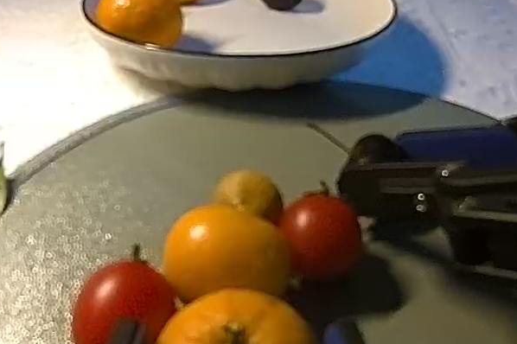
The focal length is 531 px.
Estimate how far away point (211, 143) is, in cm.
22.6
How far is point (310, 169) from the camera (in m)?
0.216
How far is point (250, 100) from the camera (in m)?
0.251
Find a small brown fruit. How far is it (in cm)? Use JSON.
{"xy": [248, 193], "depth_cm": 17.1}
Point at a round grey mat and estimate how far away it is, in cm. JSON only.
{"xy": [30, 208], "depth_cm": 19.2}
